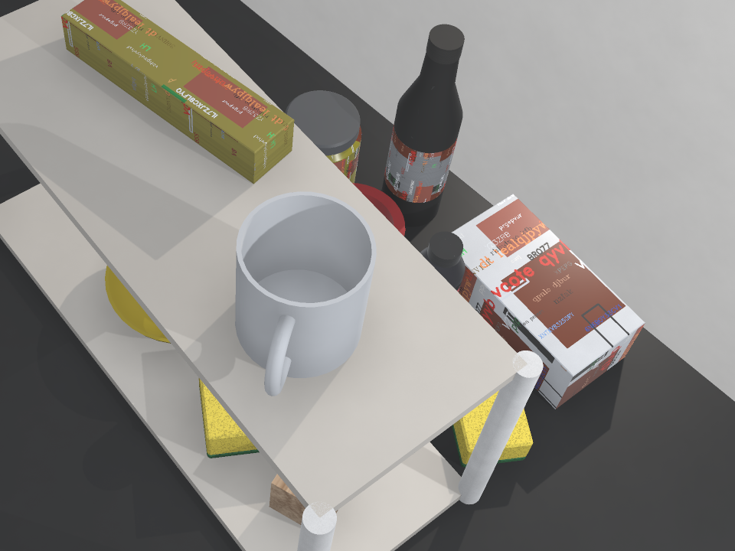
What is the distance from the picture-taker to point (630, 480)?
99.7 centimetres

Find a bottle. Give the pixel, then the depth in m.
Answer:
(426, 131), 1.006 m

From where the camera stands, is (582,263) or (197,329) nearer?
(197,329)

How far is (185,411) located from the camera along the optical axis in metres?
0.977

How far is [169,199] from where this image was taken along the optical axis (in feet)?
2.718

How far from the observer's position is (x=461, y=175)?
5.253 ft

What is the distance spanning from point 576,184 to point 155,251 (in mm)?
760

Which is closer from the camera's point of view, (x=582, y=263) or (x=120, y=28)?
(x=120, y=28)

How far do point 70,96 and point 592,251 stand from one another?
0.814 m

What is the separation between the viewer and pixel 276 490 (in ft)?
2.965

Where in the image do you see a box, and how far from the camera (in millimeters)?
(180, 86), 840 millimeters

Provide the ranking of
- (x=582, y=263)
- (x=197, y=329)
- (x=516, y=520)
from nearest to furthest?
(x=197, y=329) → (x=516, y=520) → (x=582, y=263)

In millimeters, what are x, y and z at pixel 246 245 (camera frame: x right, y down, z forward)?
(-78, -20, 732)

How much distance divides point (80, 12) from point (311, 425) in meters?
0.374

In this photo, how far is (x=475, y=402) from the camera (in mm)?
763

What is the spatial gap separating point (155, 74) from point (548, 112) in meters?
0.669

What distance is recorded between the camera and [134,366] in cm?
99.6

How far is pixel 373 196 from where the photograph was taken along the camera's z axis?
1.079 m

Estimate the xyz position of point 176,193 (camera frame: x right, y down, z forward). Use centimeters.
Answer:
(-14.0, -6.0, 83.2)
